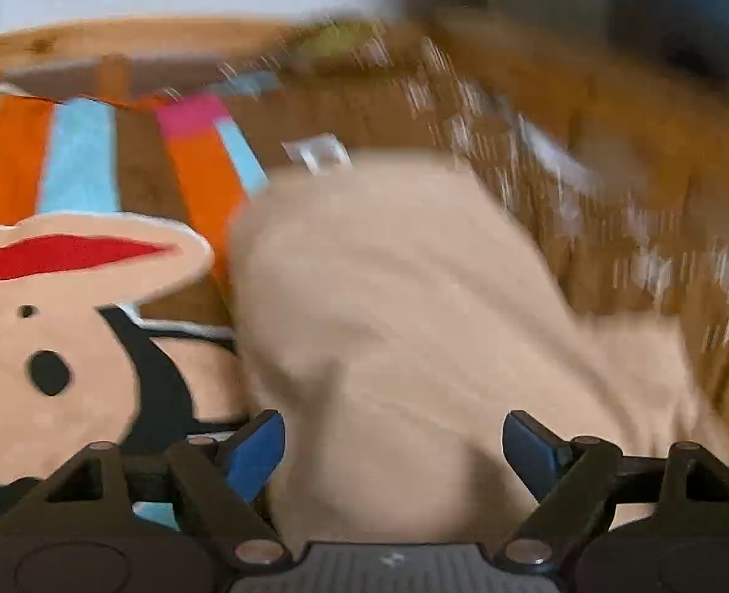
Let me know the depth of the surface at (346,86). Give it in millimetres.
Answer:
572
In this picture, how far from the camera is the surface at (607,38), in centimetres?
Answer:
45.7
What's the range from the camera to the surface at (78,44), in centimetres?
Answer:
46.0
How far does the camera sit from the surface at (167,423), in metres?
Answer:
0.220
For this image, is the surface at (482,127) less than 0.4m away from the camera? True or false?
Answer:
false
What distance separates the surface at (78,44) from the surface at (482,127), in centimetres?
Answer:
55.0
